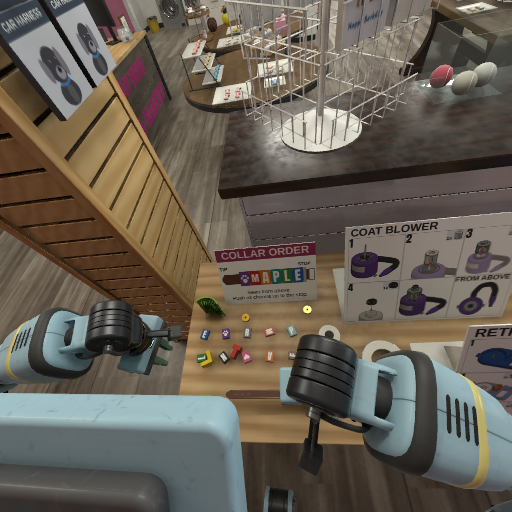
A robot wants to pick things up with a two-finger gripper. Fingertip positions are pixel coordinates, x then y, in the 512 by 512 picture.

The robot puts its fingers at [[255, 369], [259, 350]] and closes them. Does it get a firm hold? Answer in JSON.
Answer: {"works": false, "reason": "misses"}

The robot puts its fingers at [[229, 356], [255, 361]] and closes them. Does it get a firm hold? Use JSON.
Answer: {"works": true}

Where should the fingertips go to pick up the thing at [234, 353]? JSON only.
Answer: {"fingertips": [[229, 350], [257, 358]]}

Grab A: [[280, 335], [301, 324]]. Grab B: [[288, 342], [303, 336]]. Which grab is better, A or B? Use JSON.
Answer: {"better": "A", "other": "misses"}

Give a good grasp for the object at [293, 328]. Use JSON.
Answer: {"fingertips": [[284, 333], [299, 327]]}

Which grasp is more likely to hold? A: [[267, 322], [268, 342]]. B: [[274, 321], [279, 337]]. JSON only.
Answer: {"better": "A", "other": "misses"}

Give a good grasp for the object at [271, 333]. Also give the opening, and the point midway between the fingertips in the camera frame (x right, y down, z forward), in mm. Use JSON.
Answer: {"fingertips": [[267, 342], [272, 322]], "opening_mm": 64, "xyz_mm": [43, 234, 748]}

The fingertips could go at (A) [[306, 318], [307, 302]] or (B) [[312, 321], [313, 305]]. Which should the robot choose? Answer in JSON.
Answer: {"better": "A", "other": "slips"}

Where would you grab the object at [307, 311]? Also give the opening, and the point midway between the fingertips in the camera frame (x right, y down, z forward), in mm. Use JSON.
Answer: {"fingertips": [[299, 309], [315, 311]], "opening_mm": 51, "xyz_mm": [161, 172, 769]}

